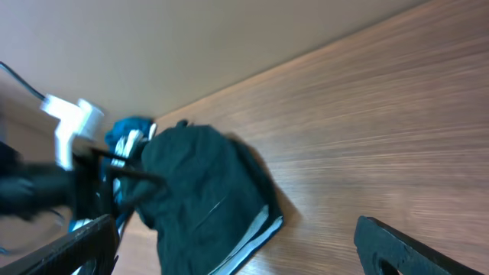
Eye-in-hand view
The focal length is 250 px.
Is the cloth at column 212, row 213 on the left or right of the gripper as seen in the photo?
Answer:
Left.
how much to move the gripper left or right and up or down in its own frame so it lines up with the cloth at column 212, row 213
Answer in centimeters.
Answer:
It's 5.0 centimeters to the left and 21.7 centimeters down in the gripper's frame.
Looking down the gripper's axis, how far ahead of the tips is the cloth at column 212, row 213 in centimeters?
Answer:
That'd be 25.1 centimeters.
